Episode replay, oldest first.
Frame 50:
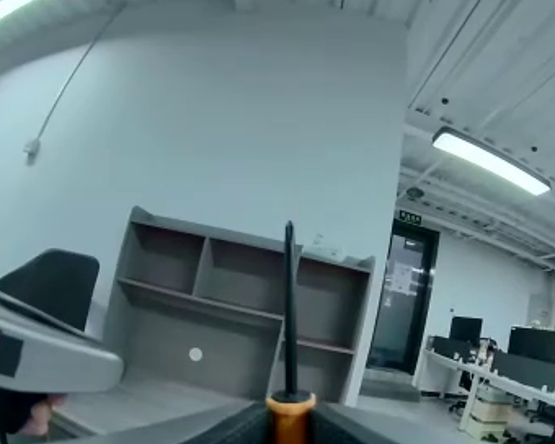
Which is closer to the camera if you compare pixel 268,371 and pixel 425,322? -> pixel 268,371
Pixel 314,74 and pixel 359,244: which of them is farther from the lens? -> pixel 314,74
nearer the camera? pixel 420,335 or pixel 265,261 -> pixel 265,261
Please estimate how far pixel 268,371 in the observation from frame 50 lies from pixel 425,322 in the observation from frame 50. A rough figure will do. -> 3298 millimeters
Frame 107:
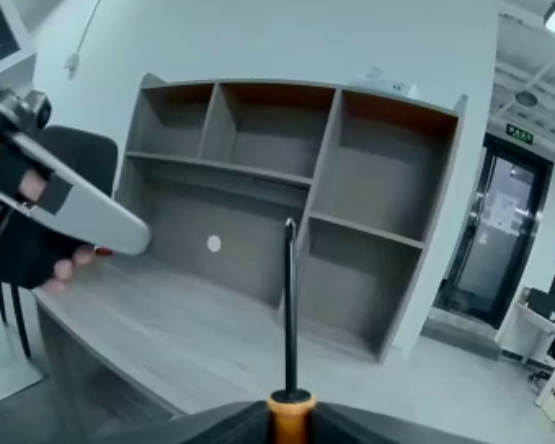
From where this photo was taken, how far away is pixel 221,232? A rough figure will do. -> 752 millimeters
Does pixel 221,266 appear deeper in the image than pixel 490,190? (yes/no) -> no
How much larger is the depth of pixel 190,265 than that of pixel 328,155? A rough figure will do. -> 247 millimeters
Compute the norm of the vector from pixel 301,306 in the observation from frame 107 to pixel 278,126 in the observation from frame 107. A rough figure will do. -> 499 millimeters
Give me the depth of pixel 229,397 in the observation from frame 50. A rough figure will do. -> 720 millimeters
